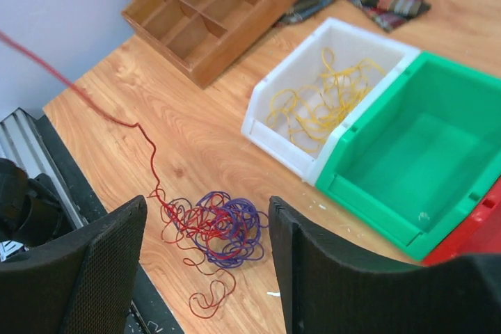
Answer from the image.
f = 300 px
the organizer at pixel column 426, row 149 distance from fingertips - 31.8 centimetres
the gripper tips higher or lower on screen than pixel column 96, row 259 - higher
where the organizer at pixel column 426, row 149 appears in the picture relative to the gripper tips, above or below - above
